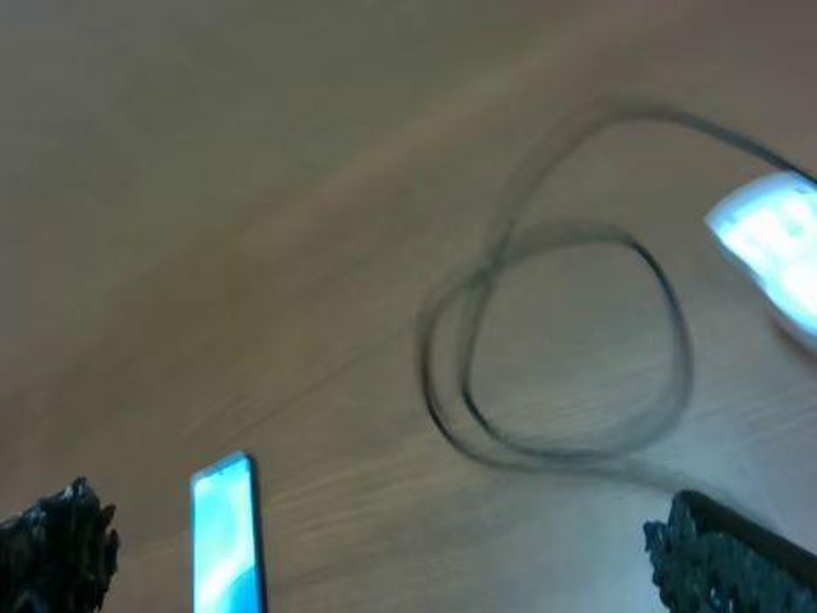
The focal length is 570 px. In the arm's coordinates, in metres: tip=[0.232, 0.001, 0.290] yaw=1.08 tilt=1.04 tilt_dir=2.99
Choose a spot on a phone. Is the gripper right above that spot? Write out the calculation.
Phone: at (229, 584)
Where the gripper would land: (654, 601)
Offset right in the image ≈ -0.331 m
Offset up in the image ≈ 0.018 m
Image right, in the arm's axes = (cos(yaw), sin(yaw)) = (cos(1.08), sin(1.08)) = (0.471, 0.882)
Image up, in the arm's axes = (-sin(yaw), cos(yaw)) = (-0.882, 0.471)
Move = offset right × image right + offset up × image up = -0.331 × (0.471, 0.882) + 0.018 × (-0.882, 0.471) = (-0.172, -0.283) m
Goal = tip + move = (0.232, 0.001) + (-0.172, -0.283) = (0.060, -0.282) m
Length of the move = √((-0.172)² + (-0.283)²) = 0.331 m
Lined up (within 0.02 m)? 0.331 ≥ 0.02, so no
